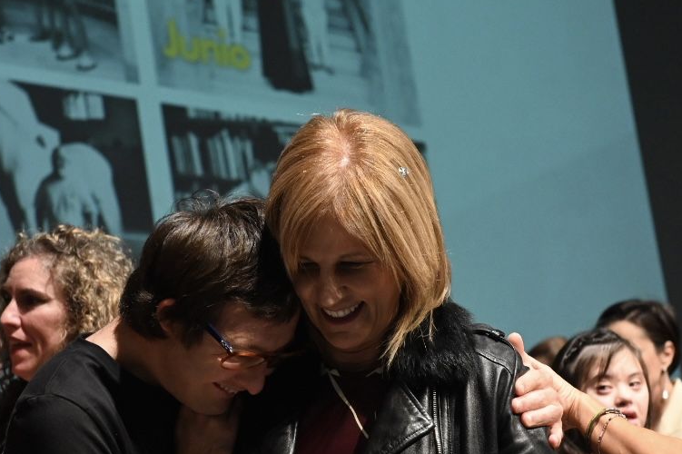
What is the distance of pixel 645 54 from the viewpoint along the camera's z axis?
621 cm

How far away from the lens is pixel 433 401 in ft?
6.30

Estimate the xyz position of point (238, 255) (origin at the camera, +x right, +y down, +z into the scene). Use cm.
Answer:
(-14, 4, 199)

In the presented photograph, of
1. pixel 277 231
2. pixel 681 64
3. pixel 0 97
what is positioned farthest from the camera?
pixel 681 64

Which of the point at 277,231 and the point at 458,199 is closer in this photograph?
the point at 277,231

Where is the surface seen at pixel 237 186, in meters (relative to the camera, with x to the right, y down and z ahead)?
(-0.33, -0.13, 4.68)

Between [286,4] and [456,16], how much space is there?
2.65 ft

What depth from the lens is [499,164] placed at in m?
5.44

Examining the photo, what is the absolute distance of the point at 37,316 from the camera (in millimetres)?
3226

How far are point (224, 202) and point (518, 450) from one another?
0.56 meters

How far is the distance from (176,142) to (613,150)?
2.11 m

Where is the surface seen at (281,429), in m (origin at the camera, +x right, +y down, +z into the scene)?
(-0.08, 0.28, 1.99)

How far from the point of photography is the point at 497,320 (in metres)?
5.20

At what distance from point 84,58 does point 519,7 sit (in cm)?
200

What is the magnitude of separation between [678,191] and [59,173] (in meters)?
2.94

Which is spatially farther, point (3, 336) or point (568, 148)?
point (568, 148)

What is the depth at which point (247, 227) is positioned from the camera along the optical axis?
2.03 meters

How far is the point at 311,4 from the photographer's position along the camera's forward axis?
5027 millimetres

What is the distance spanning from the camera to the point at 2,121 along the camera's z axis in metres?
4.13

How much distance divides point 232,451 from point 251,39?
2943 mm

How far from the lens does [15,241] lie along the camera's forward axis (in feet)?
13.1

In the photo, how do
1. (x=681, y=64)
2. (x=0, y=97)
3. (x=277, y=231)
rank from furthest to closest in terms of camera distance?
(x=681, y=64)
(x=0, y=97)
(x=277, y=231)

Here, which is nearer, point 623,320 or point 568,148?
point 623,320
